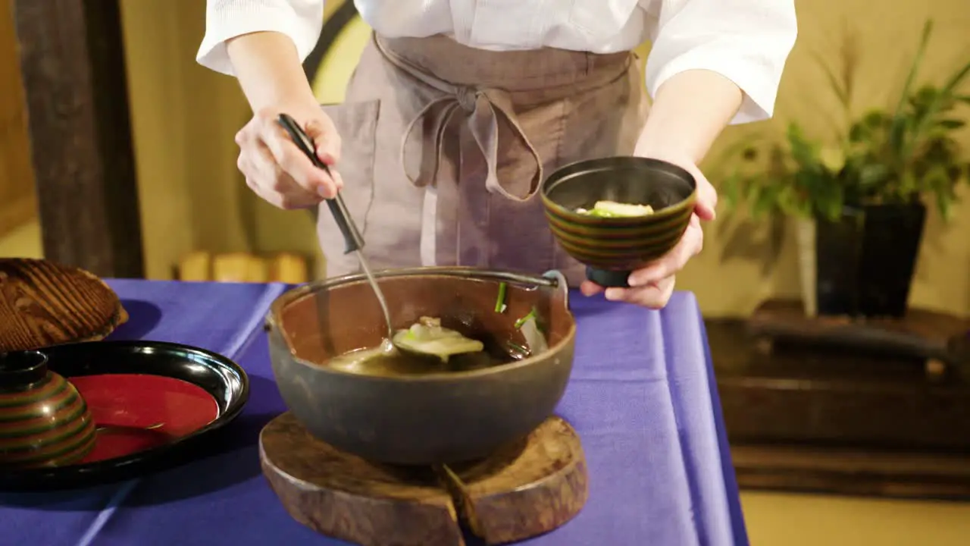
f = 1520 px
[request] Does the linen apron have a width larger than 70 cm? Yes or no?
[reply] No.
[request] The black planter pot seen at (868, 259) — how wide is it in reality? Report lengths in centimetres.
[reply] About 18 cm.
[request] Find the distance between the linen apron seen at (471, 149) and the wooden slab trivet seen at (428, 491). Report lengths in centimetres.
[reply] About 59 cm.
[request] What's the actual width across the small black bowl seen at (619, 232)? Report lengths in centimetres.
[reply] About 12 cm.
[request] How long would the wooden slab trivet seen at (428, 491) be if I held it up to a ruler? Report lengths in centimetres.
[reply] About 22 cm.
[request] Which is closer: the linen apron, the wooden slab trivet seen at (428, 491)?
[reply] The wooden slab trivet.
